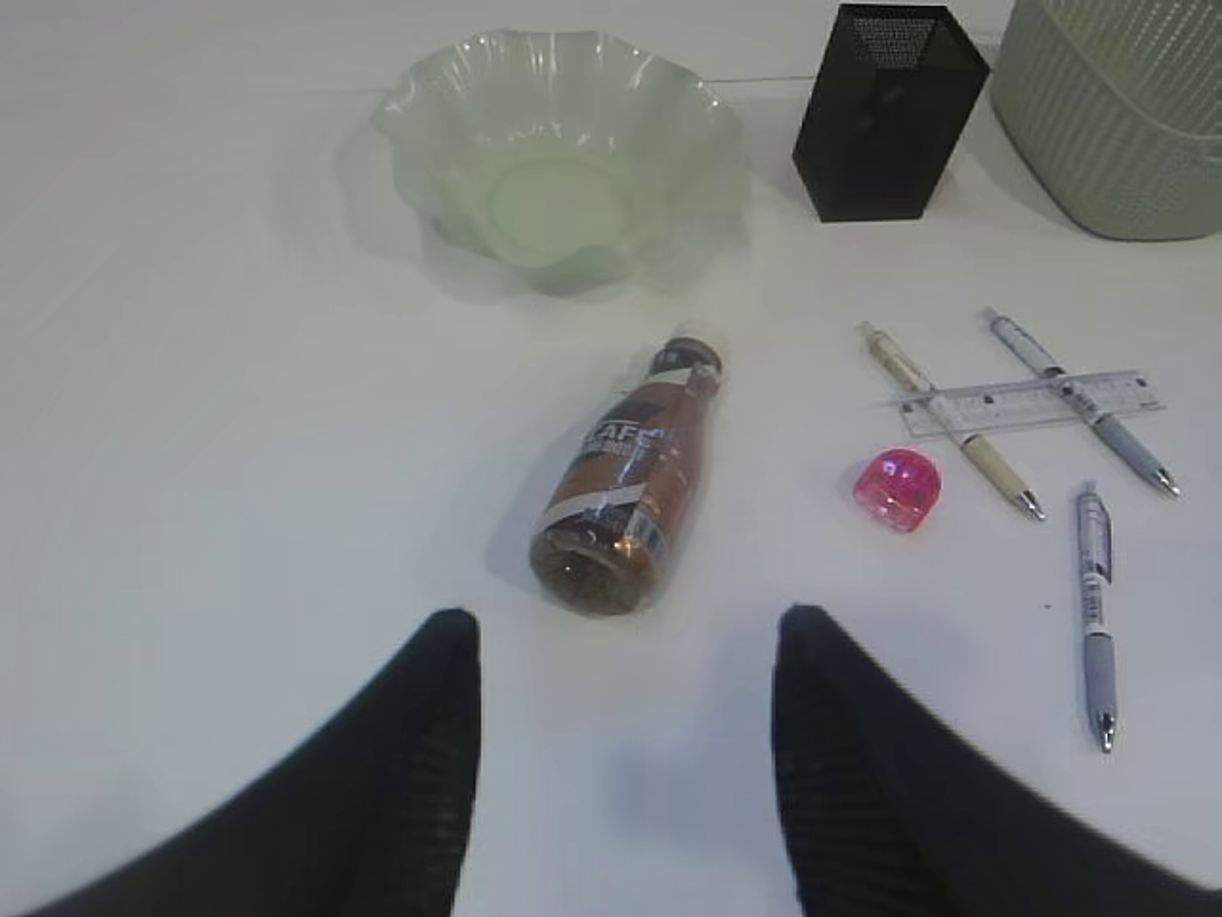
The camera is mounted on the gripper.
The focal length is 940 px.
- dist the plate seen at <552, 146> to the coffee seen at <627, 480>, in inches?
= 12.0
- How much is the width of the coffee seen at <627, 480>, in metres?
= 0.057
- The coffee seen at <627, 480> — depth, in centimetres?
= 40.1
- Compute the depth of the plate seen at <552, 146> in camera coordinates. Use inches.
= 24.4
